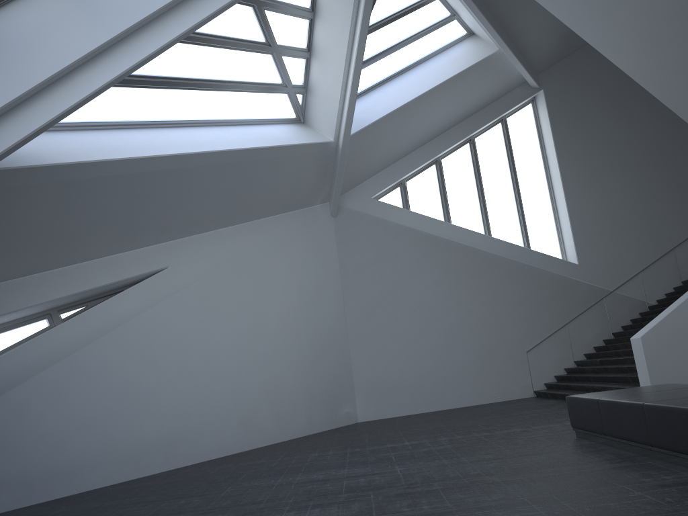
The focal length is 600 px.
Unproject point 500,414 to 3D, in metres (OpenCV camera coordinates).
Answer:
(3.42, 3.41, 13.01)

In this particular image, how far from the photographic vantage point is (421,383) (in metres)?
16.2

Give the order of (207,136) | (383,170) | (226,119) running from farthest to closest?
1. (383,170)
2. (226,119)
3. (207,136)

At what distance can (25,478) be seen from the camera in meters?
8.24

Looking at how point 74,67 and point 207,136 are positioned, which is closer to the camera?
point 74,67

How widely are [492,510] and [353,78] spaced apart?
10541mm

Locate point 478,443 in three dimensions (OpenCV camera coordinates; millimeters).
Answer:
(1995, 2765, 8867)

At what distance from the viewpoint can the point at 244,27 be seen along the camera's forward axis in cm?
1170

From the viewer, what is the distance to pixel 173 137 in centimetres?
1106

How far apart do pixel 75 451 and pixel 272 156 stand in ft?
22.9

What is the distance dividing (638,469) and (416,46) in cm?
1325

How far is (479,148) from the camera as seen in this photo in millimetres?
19060

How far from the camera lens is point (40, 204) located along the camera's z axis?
8.68 metres

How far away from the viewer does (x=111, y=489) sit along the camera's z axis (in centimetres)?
883

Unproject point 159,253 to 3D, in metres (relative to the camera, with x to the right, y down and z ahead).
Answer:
(-3.51, -0.08, 11.35)

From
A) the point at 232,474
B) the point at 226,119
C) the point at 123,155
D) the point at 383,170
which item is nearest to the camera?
the point at 232,474

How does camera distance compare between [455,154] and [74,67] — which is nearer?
[74,67]

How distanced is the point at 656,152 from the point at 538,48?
5.66 m

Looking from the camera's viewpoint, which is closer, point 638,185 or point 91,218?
point 91,218

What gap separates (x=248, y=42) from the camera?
39.2ft

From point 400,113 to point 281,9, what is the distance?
193 inches

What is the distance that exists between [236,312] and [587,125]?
44.8ft

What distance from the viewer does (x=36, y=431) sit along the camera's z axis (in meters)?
8.51
